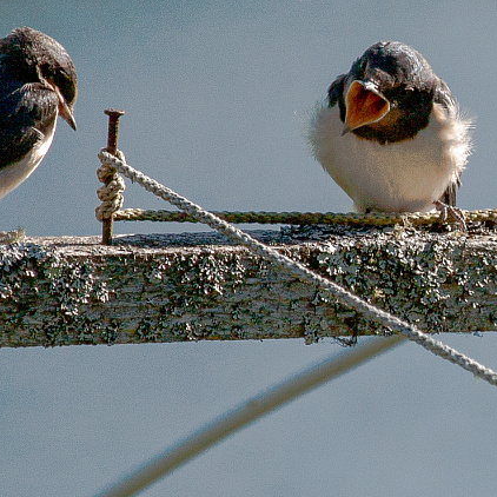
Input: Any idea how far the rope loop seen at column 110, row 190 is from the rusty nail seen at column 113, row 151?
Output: roughly 1.3 centimeters
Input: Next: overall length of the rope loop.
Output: Looks like 2.2 centimeters.
